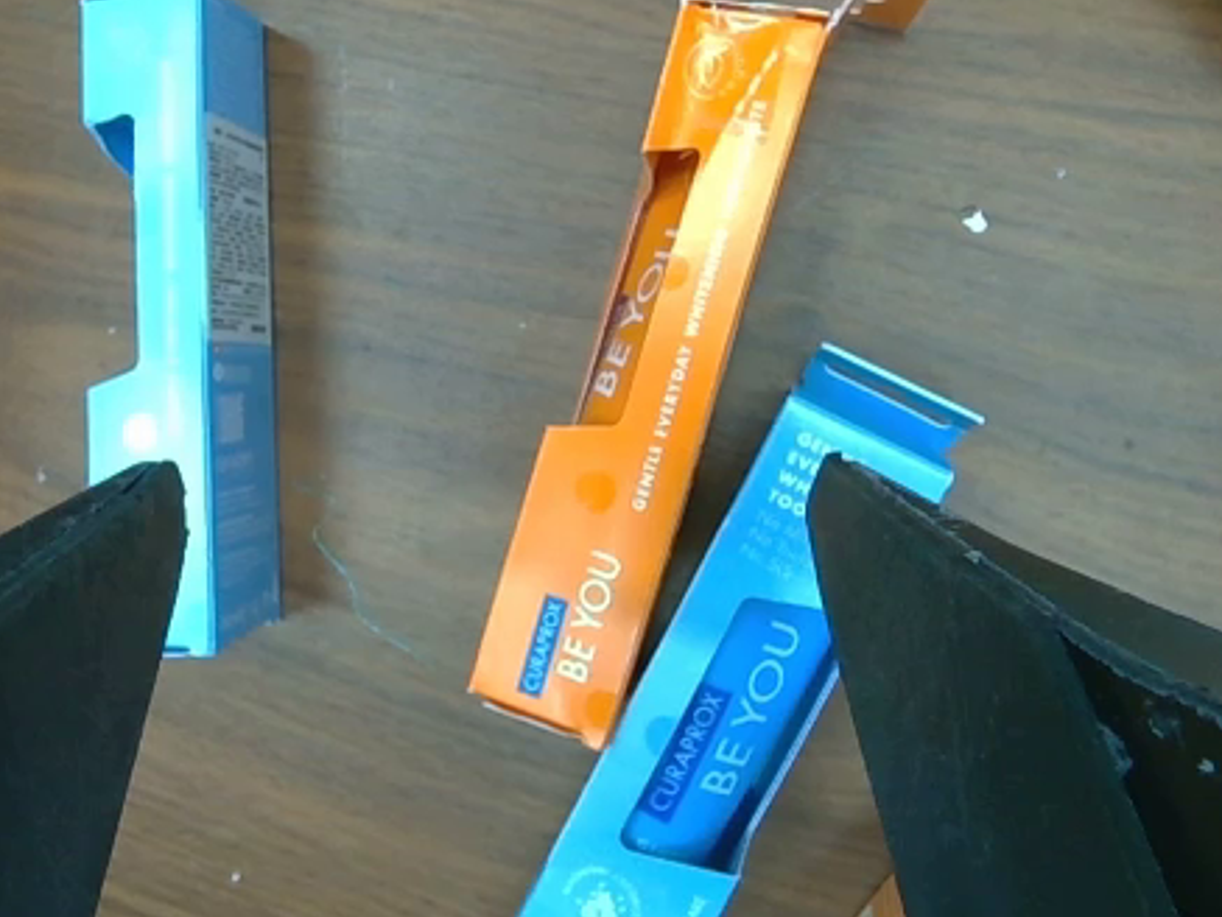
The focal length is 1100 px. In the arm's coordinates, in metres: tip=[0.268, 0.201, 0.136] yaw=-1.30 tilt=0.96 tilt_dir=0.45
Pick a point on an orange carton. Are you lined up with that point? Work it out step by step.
Orange carton: pixel (613, 473)
Spot straight below the gripper: (600, 462)
Error right in the image ≈ 0.002 m
Error up in the image ≈ -0.003 m
Image right, in the arm's axes = (cos(yaw), sin(yaw)) = (cos(-1.30), sin(-1.30)) = (0.267, -0.964)
Image up, in the arm's axes = (-sin(yaw), cos(yaw)) = (0.964, 0.267)
Move = error right × image right + error up × image up = 0.002 × (0.267, -0.964) + (-0.003) × (0.964, 0.267) = (-0.002, -0.003) m
Target = tip + move = (0.268, 0.201) + (-0.002, -0.003) = (0.266, 0.198) m
Length of the move = √((-0.002)² + (-0.003)²) = 0.004 m
Lined up (within 0.02 m)? 0.004 < 0.02, so yes
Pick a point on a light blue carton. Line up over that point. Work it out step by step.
Light blue carton: pixel (633, 893)
Spot straight below the gripper: (600, 462)
Error right in the image ≈ 0.005 m
Error up in the image ≈ -0.092 m
Image right, in the arm's axes = (cos(yaw), sin(yaw)) = (cos(-1.30), sin(-1.30)) = (0.267, -0.964)
Image up, in the arm's axes = (-sin(yaw), cos(yaw)) = (0.964, 0.267)
Move = error right × image right + error up × image up = 0.005 × (0.267, -0.964) + (-0.092) × (0.964, 0.267) = (-0.087, -0.029) m
Target = tip + move = (0.268, 0.201) + (-0.087, -0.029) = (0.181, 0.172) m
Length of the move = √((-0.087)² + (-0.029)²) = 0.092 m
Already lined up (within 0.02 m)? 0.092 ≥ 0.02, so no
